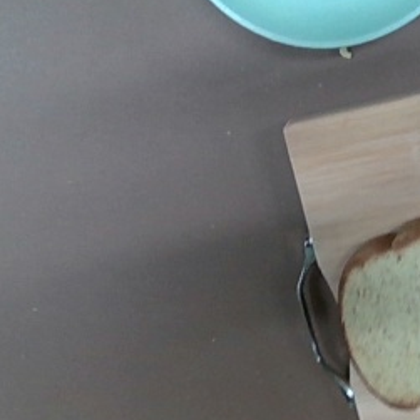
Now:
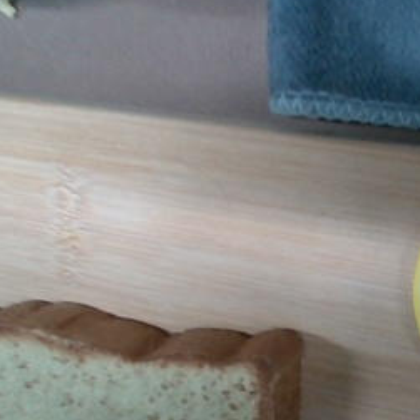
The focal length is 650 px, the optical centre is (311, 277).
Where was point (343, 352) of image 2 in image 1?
out of view
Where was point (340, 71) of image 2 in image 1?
out of view
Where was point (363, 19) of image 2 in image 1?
out of view
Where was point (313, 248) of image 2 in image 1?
out of view
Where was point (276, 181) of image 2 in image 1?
out of view
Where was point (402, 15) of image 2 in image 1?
out of view
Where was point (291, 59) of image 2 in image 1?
out of view
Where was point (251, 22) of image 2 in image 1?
out of view
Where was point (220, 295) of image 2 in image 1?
out of view
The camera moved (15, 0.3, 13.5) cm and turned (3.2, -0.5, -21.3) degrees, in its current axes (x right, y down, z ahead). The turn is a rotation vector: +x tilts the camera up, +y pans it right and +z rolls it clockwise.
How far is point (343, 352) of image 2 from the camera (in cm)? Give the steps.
Same point in image 1: out of view, so can't triangulate
Depth ≈ 18.1 cm
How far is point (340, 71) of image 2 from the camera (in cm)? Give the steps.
Same point in image 1: out of view, so can't triangulate
Depth ≈ 16.1 cm
